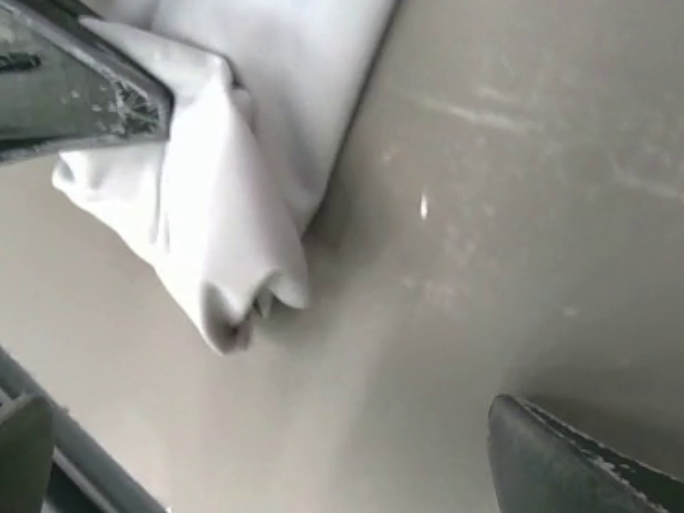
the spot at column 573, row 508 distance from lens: 107 millimetres
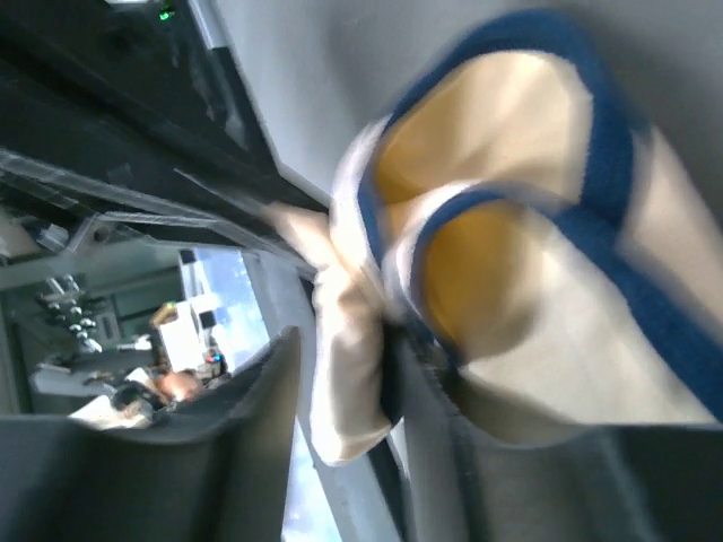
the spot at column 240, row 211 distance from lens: 127 millimetres
